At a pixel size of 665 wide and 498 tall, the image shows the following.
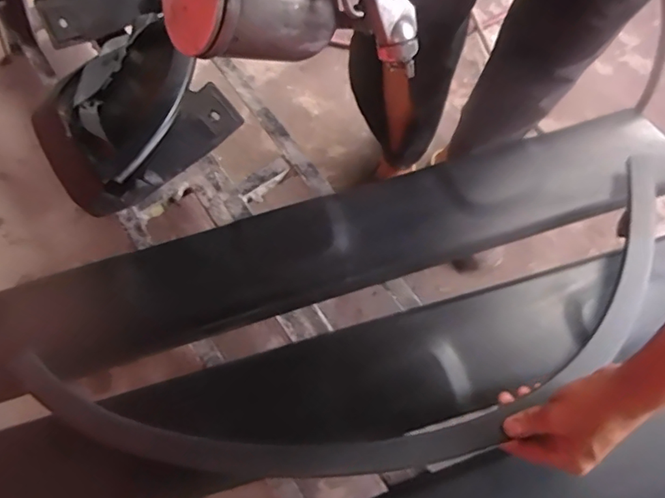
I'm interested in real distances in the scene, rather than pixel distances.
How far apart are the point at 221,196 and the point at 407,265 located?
0.27 meters

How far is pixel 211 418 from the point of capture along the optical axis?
0.53 m

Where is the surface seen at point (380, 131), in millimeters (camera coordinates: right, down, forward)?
(92, -229, 974)

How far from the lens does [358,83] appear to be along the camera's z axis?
1.00m

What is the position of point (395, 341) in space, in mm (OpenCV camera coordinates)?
(72, 107, 582)

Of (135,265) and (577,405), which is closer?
(577,405)

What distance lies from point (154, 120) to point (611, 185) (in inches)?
22.57

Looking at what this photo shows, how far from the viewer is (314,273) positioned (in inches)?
24.23

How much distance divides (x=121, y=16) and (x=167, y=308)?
18.29 inches

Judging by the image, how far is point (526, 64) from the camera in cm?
63.5

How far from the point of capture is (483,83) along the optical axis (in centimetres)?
66.8

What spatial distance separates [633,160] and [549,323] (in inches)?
9.64

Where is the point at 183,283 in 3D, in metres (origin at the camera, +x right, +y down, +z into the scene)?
(-0.187, 0.043, 0.624)

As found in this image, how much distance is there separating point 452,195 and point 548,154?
5.76 inches

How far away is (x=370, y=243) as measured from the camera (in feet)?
2.05

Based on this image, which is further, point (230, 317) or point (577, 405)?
point (230, 317)

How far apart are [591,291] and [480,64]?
0.73m

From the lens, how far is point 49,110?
68.6 centimetres

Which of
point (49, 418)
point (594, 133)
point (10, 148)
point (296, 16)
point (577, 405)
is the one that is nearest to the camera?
point (296, 16)

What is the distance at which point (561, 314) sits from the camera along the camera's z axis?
0.58 meters

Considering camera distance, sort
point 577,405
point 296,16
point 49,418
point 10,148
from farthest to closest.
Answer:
point 10,148 → point 49,418 → point 577,405 → point 296,16

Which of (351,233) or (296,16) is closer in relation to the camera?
(296,16)

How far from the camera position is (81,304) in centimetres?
61.1
